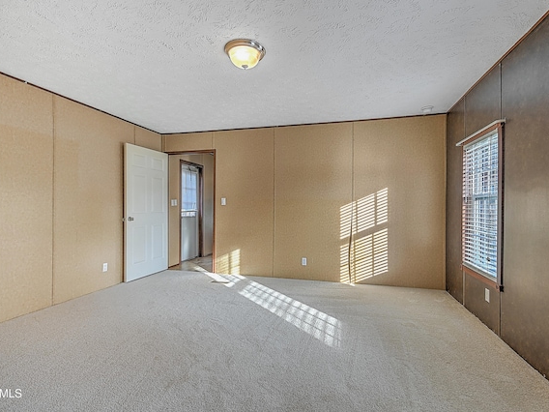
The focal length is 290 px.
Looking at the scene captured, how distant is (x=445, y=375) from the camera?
1969 mm

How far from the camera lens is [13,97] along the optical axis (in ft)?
9.73

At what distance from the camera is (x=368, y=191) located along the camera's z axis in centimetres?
426

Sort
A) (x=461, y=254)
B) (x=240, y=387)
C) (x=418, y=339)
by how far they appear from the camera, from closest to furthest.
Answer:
(x=240, y=387), (x=418, y=339), (x=461, y=254)

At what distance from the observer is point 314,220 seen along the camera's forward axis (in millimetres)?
4501

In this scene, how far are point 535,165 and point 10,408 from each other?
3.73m

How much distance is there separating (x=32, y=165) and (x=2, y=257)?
977 millimetres

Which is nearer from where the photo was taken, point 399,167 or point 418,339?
point 418,339

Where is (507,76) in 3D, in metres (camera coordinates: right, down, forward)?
(1.99, -1.10, 2.40)

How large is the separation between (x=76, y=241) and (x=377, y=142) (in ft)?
14.0

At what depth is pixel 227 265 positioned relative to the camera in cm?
494

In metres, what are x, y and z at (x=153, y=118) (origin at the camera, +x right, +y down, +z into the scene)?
(-1.80, -1.30, 4.31)

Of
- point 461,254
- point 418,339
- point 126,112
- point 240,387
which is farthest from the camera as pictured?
point 126,112

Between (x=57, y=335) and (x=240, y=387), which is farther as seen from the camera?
(x=57, y=335)

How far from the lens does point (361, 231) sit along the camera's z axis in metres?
4.30

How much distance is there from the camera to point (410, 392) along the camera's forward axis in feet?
5.91

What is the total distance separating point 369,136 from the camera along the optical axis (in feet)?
14.0

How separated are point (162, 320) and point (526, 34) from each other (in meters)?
3.97

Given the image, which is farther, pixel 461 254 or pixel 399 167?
pixel 399 167

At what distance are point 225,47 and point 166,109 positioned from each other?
1922mm

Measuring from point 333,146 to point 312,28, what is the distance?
2.45 m

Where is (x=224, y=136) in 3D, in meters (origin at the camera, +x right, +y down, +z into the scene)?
(-0.85, -1.19, 4.95)

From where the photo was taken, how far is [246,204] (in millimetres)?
4841
